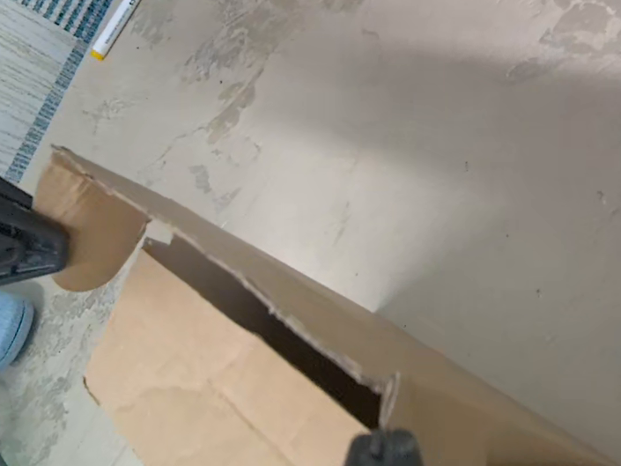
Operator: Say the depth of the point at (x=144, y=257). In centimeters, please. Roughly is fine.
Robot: 22 cm.
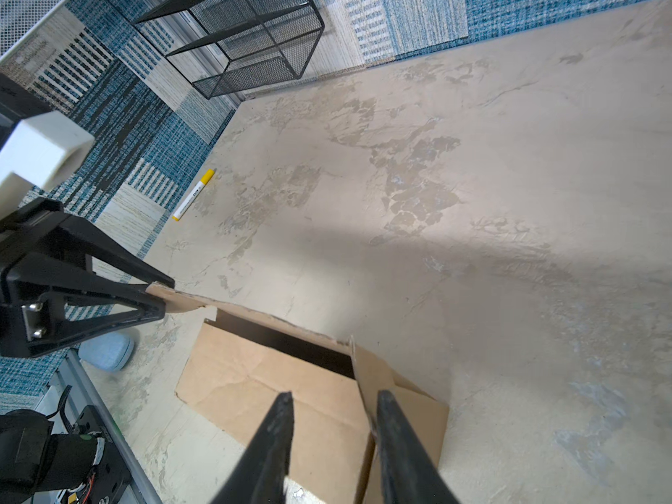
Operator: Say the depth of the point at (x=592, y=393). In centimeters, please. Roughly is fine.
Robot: 21 cm.
